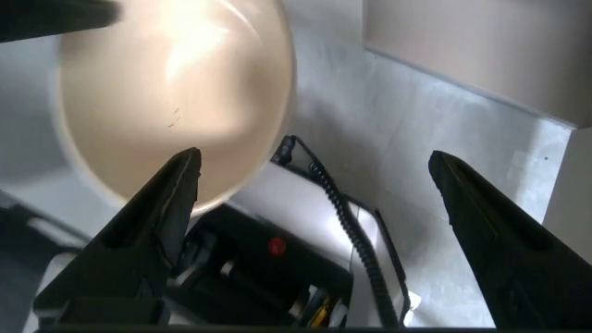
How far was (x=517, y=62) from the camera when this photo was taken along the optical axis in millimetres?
459

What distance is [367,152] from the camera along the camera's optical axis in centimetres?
67.3

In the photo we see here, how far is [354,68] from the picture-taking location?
2.175 feet

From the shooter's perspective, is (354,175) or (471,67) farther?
(354,175)

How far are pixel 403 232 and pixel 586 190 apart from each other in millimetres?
322

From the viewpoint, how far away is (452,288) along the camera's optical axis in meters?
0.66

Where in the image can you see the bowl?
(176,92)

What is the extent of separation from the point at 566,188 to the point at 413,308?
15.48 inches

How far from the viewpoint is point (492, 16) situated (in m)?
0.47

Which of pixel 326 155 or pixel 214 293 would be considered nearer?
pixel 214 293

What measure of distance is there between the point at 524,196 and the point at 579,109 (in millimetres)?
221

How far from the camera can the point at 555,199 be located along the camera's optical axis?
504 millimetres

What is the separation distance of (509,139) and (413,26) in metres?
0.31

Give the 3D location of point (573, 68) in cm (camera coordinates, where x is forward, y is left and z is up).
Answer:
(44.1, -41.3, 14.5)

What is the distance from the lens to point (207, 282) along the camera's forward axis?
511mm

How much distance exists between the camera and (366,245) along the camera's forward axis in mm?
433

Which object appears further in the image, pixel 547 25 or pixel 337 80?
pixel 337 80

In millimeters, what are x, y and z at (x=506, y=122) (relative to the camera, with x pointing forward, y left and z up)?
(598, -424, 89)
